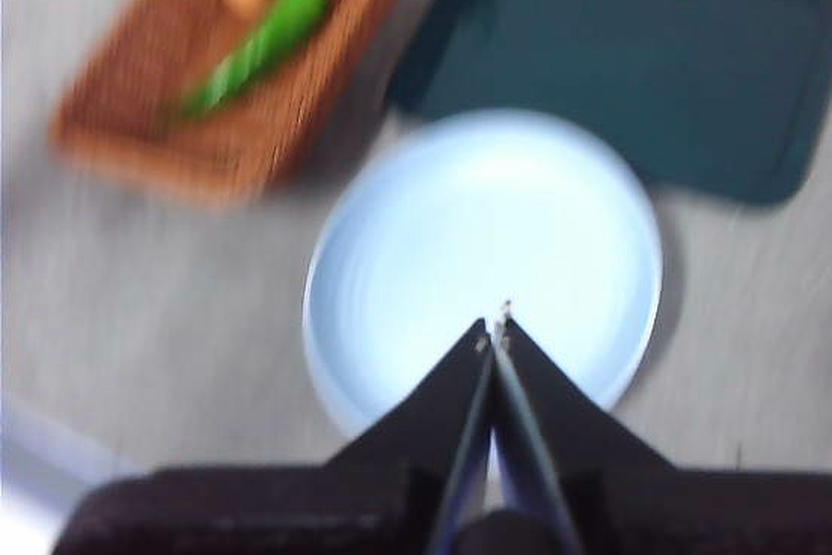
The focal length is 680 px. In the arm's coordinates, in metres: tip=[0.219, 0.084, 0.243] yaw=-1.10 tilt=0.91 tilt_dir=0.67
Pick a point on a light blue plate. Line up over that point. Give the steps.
Light blue plate: at (501, 205)
Where the gripper would land: (611, 505)
Error right in the picture: about -0.053 m
Error up in the picture: about 0.166 m
Picture right, in the arm's axes = (cos(yaw), sin(yaw)) = (cos(-1.10), sin(-1.10)) = (0.454, -0.891)
Picture up, in the arm's axes = (-sin(yaw), cos(yaw)) = (0.891, 0.454)
Move = error right * picture right + error up * picture up = -0.053 * (0.454, -0.891) + 0.166 * (0.891, 0.454) = (0.124, 0.123) m
New position = tip + move = (0.219, 0.084) + (0.124, 0.123) = (0.343, 0.207) m
Length of the move = sqrt(0.124^2 + 0.123^2) = 0.175 m
Lined up to begin with (within 0.02 m)? 0.175 >= 0.02, so no
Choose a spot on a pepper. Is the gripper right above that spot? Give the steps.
Pepper: at (299, 6)
Where the gripper would land: (611, 505)
Error right in the picture: about -0.194 m
Error up in the picture: about 0.327 m
Picture right, in the arm's axes = (cos(yaw), sin(yaw)) = (cos(-1.10), sin(-1.10)) = (0.454, -0.891)
Picture up, in the arm's axes = (-sin(yaw), cos(yaw)) = (0.891, 0.454)
Move = error right * picture right + error up * picture up = -0.194 * (0.454, -0.891) + 0.327 * (0.891, 0.454) = (0.203, 0.321) m
New position = tip + move = (0.219, 0.084) + (0.203, 0.321) = (0.422, 0.405) m
Length of the move = sqrt(0.203^2 + 0.321^2) = 0.380 m
Lined up (within 0.02 m)? 0.380 >= 0.02, so no
